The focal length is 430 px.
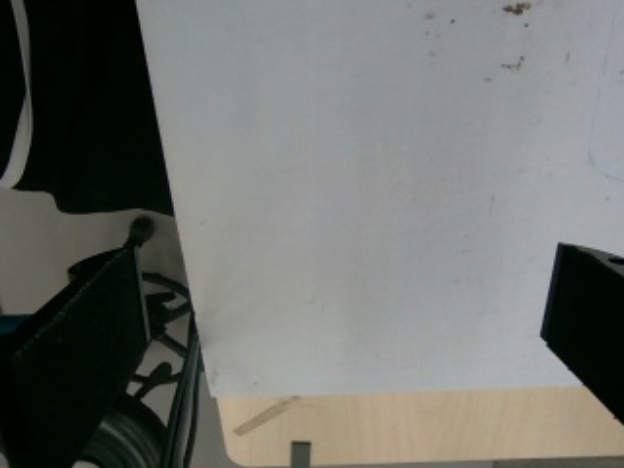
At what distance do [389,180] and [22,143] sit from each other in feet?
1.092

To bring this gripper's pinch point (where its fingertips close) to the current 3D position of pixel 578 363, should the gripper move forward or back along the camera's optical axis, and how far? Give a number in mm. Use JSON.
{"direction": "back", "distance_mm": 23}

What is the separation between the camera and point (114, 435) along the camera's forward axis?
66.7cm

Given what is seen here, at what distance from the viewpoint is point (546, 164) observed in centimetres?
30.7

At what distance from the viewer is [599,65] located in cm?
28.1

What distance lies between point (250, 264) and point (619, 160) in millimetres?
279

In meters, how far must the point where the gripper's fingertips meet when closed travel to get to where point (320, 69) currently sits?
0.200

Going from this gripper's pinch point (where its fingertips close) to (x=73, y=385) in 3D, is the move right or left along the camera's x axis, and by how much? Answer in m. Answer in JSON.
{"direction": "left", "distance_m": 0.043}

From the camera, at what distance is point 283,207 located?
0.315 m

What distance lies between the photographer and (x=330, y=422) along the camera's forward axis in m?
0.439

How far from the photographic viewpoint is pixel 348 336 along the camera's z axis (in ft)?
1.198

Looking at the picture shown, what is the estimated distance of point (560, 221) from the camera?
1.064 feet

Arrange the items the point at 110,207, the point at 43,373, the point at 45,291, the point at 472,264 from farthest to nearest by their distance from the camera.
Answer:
the point at 45,291 → the point at 110,207 → the point at 472,264 → the point at 43,373

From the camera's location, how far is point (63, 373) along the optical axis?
64 millimetres

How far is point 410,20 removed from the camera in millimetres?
267

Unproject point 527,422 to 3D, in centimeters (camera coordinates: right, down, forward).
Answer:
(22.1, 19.3, 43.9)

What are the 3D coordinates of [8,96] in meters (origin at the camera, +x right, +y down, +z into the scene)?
(-0.257, -0.117, 0.347)

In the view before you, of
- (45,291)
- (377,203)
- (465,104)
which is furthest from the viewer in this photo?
(45,291)

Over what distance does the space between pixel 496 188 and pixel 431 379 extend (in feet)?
0.597

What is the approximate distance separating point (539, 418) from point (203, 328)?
1.147ft

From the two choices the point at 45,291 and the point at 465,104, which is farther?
the point at 45,291

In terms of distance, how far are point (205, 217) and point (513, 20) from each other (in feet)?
0.804

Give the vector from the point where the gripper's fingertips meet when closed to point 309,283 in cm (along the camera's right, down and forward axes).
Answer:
(-0.8, 3.4, 23.0)

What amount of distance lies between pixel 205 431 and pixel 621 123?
146.3cm

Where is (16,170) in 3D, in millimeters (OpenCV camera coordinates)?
(-285, -61, 397)

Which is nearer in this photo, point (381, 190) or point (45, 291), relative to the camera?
point (381, 190)

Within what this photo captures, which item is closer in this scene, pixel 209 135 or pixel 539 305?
pixel 209 135
